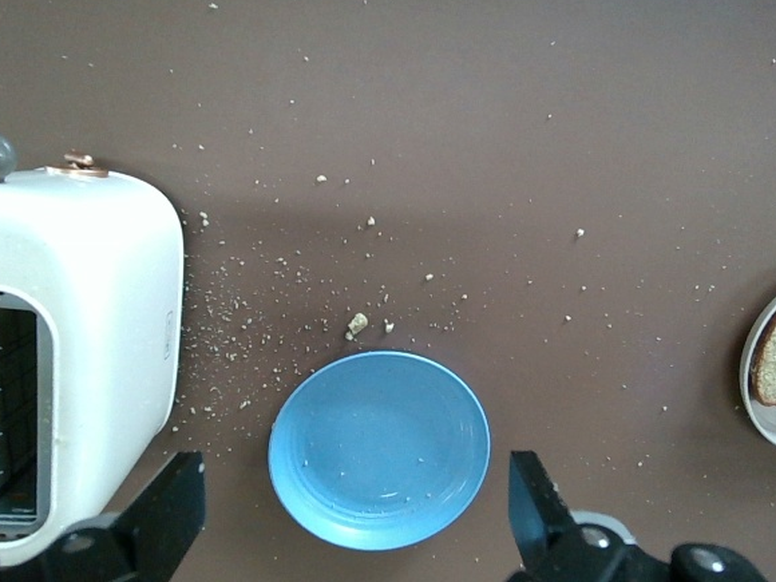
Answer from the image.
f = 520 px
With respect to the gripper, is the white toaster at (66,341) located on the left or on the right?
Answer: left
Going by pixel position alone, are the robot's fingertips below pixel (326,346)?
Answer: yes
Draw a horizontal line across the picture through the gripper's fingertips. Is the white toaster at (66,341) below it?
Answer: no
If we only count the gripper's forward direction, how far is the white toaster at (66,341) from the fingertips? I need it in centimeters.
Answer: 10.7 centimeters
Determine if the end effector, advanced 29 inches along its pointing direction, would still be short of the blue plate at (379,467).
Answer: no
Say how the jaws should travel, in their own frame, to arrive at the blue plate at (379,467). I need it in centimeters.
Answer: 0.1 centimeters to the left, then 15.3 centimeters down, then 30.6 centimeters forward
